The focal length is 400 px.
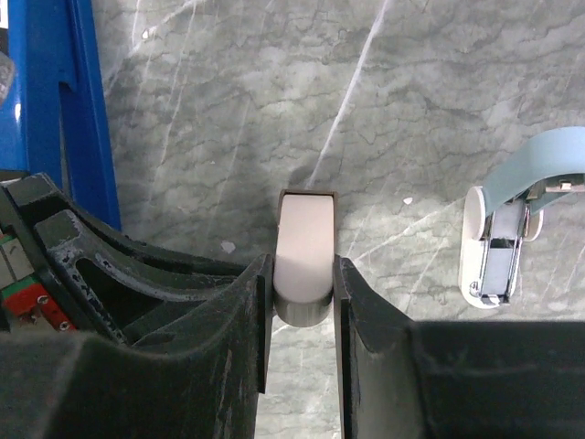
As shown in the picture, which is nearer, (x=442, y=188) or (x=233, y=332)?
(x=233, y=332)

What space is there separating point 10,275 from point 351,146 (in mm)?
142

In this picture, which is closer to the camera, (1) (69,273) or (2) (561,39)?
(1) (69,273)

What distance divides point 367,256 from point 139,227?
4.89 inches

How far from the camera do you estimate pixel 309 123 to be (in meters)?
0.19

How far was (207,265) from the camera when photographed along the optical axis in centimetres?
17.7

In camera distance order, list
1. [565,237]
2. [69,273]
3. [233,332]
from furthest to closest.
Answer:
[565,237] → [69,273] → [233,332]

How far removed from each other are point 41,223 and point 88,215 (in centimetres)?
3.1

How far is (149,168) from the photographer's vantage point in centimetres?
21.0

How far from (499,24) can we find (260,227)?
14.8 cm

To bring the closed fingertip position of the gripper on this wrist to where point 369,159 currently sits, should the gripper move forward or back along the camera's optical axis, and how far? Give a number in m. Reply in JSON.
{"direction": "forward", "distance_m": 0.044}

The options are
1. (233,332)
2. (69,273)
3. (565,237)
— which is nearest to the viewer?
(233,332)

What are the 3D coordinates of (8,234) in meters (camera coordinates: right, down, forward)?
(-0.081, 0.004, 0.119)

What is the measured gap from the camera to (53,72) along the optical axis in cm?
17.6

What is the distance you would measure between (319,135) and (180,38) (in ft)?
0.26

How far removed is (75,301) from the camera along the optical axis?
0.11 meters

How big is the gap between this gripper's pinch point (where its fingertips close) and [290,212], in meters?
0.02

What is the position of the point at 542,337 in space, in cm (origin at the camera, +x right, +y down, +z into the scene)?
(2.1, 1.0, 3.1)

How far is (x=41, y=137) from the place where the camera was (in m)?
0.17

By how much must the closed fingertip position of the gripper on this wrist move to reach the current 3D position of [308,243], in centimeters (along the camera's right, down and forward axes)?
(0.1, -0.9, 0.1)

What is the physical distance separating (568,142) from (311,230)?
9.2cm

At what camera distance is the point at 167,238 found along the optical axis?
0.22 metres

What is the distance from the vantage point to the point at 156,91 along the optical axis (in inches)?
7.78

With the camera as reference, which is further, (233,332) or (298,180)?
(298,180)

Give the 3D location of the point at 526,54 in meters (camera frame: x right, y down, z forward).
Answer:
(0.105, -0.074, 0.170)

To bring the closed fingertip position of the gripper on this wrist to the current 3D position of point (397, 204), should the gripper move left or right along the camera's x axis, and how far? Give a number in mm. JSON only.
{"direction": "right", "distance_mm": 48}

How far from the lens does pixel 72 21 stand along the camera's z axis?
184mm
